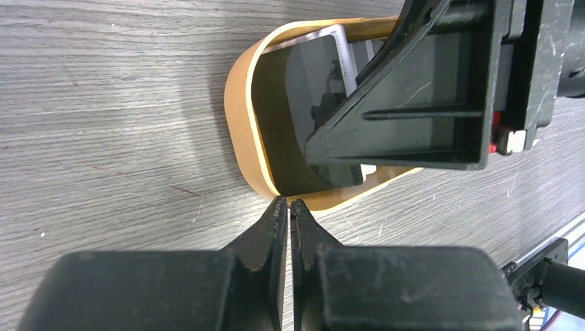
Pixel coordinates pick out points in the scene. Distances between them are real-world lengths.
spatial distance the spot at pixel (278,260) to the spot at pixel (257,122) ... 4.2 inches
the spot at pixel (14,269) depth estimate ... 5.1 inches
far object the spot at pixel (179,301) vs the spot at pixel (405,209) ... the spot at pixel (405,209)
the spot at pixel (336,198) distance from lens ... 6.9 inches
